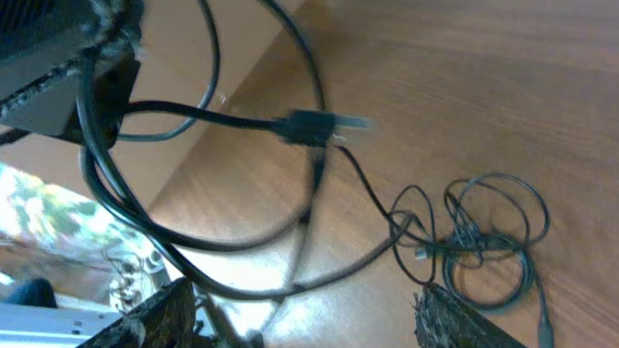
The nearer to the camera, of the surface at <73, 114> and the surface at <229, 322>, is the surface at <73, 114>.
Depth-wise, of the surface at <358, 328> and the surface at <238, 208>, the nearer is the surface at <358, 328>.
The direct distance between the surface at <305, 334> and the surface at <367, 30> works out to 23.3 inches.
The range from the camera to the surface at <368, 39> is 28.2 inches.
